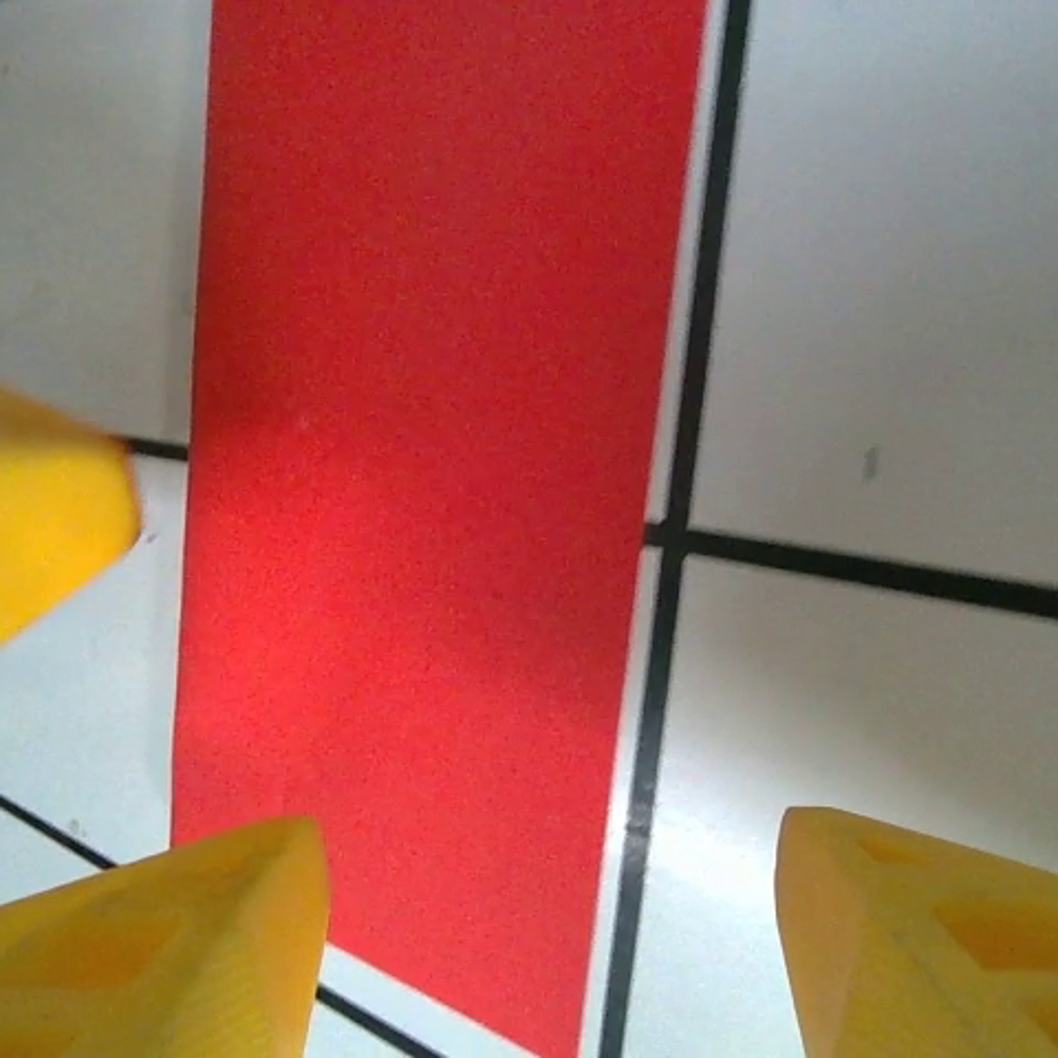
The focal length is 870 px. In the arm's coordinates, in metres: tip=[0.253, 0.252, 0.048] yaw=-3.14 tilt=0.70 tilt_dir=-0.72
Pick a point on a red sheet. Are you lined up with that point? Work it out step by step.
Red sheet: pixel (437, 243)
Spot straight below the gripper: (684, 771)
Error right in the image ≈ -0.040 m
Error up in the image ≈ 0.081 m
Image right, in the arm's axes = (cos(yaw), sin(yaw)) = (cos(-3.14), sin(-3.14)) = (-1.000, -0.002)
Image up, in the arm's axes = (-sin(yaw), cos(yaw)) = (0.002, -1.000)
Move = error right × image right + error up × image up = -0.040 × (-1.000, -0.002) + 0.081 × (0.002, -1.000) = (0.040, -0.081) m
Target = tip + move = (0.253, 0.252) + (0.040, -0.081) = (0.293, 0.171) m
Distance to move = √(0.040² + (-0.081)²) = 0.090 m
Lined up (within 0.02 m)? 0.090 ≥ 0.02, so no
